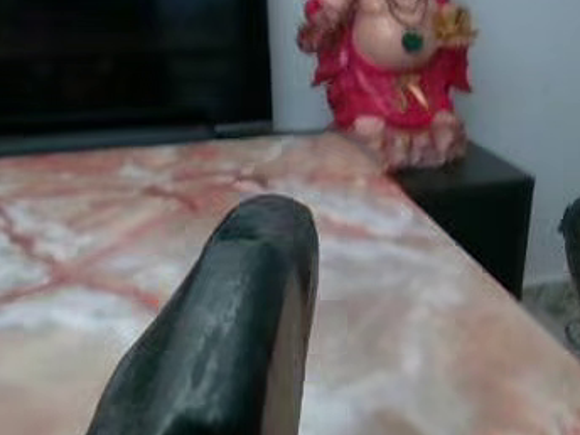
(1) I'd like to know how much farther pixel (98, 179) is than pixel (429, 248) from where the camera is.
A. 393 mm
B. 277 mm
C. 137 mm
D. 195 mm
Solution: D.
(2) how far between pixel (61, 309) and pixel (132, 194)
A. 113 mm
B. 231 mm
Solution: B.
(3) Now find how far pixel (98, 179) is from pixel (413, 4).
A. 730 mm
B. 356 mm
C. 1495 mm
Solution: A.
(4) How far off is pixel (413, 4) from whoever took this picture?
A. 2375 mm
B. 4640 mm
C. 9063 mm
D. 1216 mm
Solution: D.
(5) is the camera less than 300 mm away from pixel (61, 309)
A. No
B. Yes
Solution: A.
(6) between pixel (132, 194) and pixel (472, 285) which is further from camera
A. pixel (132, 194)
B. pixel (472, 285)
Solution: A.
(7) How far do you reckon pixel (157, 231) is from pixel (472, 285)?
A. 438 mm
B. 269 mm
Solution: B.
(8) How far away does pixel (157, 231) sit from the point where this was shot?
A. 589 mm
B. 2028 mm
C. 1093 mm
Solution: A.
